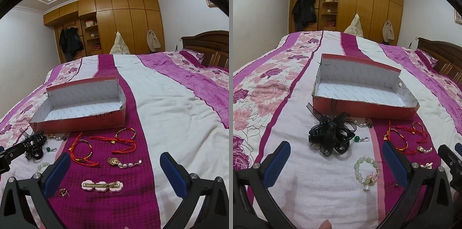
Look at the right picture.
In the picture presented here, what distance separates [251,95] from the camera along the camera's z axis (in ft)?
0.730

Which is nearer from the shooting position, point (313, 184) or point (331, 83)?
point (313, 184)

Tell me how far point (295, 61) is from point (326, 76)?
0.714 feet

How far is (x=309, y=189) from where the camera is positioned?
118 millimetres

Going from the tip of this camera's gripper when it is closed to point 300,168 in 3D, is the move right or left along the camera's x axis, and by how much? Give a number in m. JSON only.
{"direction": "left", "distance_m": 0.054}

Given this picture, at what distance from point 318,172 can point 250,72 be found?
52.7cm

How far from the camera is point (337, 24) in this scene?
1.810 meters

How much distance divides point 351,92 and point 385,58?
73.4 cm

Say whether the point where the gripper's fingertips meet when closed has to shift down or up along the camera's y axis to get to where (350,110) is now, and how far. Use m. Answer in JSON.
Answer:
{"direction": "up", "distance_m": 0.041}

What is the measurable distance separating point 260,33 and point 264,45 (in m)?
0.302

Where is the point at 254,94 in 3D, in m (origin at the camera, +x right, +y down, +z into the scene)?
(-0.273, -0.059, 0.227)

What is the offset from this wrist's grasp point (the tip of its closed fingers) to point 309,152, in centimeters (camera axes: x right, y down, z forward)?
(-4.5, 3.0, 2.7)

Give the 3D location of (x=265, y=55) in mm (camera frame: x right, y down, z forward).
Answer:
(-586, -435, 534)

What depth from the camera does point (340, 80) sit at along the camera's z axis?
0.342 metres

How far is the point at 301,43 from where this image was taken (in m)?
0.777

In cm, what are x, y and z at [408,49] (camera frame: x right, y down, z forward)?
(90.7, -91.0, 116.9)

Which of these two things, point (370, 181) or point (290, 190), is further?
point (370, 181)

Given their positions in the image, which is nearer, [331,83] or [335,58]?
[335,58]

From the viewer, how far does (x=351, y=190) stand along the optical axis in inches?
5.12

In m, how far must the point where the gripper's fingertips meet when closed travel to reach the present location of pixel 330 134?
0.029

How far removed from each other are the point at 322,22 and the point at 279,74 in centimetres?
285.0

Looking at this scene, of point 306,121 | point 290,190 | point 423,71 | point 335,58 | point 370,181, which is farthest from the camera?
point 423,71

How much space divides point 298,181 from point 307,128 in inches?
3.84

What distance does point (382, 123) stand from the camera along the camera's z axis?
0.236 meters

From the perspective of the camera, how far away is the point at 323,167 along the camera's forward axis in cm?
14.6

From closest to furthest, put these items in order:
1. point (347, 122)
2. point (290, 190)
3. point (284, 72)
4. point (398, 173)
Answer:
point (398, 173)
point (290, 190)
point (347, 122)
point (284, 72)

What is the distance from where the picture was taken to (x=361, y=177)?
0.478 feet
